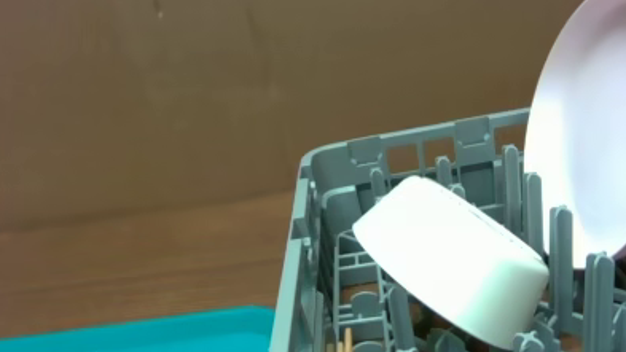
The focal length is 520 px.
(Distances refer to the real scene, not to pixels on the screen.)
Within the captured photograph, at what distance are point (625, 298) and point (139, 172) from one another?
55.8 centimetres

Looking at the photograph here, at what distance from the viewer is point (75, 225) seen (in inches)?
27.96

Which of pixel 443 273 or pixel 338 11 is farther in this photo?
pixel 338 11

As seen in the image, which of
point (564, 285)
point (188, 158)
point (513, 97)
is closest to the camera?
point (564, 285)

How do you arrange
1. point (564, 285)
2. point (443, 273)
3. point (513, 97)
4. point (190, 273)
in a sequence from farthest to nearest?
point (513, 97)
point (190, 273)
point (564, 285)
point (443, 273)

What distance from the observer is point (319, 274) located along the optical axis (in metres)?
0.36

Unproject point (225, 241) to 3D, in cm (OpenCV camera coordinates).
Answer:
(-9.6, 7.3, 57.1)

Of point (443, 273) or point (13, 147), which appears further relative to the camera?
point (13, 147)

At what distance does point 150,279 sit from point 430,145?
1.020 feet

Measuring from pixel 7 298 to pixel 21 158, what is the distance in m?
0.21

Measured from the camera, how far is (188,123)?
64.0 cm

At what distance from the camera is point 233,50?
598mm

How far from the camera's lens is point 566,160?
1.276 ft

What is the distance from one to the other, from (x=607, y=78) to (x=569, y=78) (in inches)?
1.39

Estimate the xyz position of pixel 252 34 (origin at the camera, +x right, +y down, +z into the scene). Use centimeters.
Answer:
(-6.7, -15.7, 58.8)

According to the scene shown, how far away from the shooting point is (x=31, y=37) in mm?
621

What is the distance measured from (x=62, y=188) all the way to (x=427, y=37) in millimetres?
507

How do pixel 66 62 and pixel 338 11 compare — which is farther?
pixel 66 62

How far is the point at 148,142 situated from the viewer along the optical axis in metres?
0.66

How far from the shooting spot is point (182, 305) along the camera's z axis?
470 mm

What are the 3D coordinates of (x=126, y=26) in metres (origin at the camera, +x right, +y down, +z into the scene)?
(-0.211, -0.169, 0.601)

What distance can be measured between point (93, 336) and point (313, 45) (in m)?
0.37

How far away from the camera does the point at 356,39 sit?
1.895 ft
